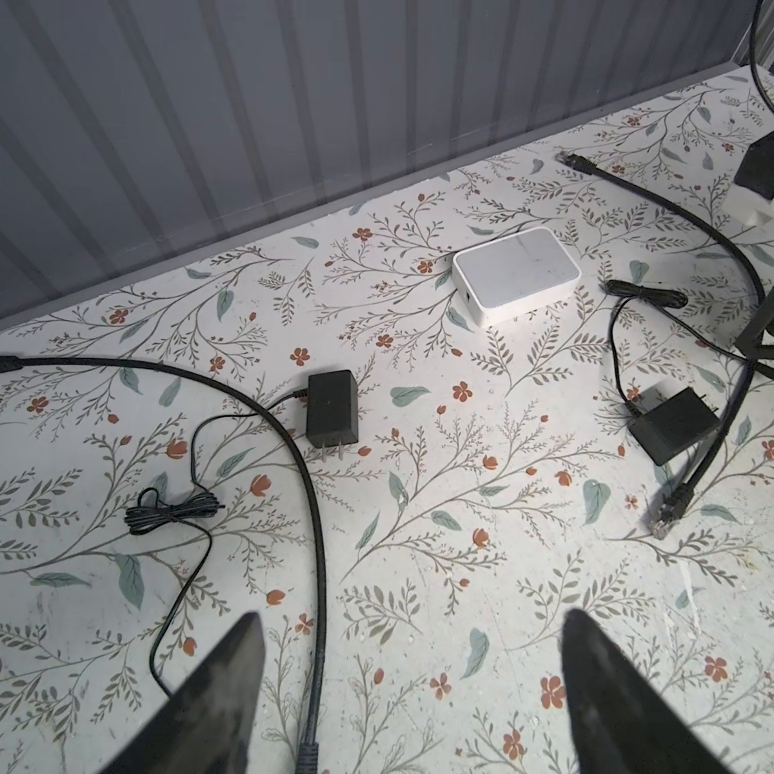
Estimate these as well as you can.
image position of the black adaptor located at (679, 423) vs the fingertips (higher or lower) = higher
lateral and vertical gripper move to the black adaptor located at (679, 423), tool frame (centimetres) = 20.1 right and 7.9 down
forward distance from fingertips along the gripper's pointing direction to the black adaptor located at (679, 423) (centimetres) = 21.2
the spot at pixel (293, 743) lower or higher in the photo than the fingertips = lower
